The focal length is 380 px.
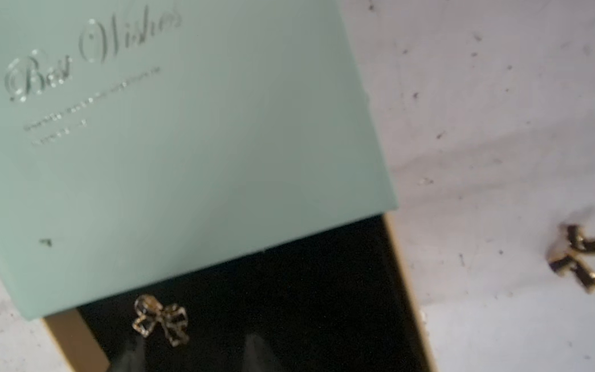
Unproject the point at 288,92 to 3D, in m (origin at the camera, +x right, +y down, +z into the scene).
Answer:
(-0.002, -0.017, 0.075)

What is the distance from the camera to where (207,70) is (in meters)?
0.072

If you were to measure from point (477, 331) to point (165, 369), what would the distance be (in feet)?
0.318

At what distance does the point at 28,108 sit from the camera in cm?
7.0

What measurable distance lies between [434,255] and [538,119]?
0.044m

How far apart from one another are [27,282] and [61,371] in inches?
2.92

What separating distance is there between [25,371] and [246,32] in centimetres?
15.1

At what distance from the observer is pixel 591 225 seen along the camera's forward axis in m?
0.131

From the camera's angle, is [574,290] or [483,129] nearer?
[483,129]

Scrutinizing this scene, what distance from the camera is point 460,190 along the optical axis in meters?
0.124

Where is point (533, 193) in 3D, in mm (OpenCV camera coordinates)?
(62, 1, 126)

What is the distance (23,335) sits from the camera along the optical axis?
13.1cm

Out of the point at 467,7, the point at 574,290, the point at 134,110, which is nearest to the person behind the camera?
the point at 134,110

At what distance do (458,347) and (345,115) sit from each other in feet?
0.316

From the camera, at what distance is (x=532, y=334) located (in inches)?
5.62

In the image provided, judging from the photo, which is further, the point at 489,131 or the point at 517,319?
the point at 517,319

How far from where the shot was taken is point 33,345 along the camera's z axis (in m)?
0.132

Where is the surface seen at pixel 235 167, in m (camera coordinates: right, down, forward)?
(-0.013, -0.004, 0.078)

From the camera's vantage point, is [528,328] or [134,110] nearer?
[134,110]

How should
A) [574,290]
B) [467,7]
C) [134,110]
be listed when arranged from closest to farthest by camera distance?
[134,110], [467,7], [574,290]

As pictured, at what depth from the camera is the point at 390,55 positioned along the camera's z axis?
4.25 inches

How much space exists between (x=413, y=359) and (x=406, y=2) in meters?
0.088

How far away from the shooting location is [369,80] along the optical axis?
0.110m
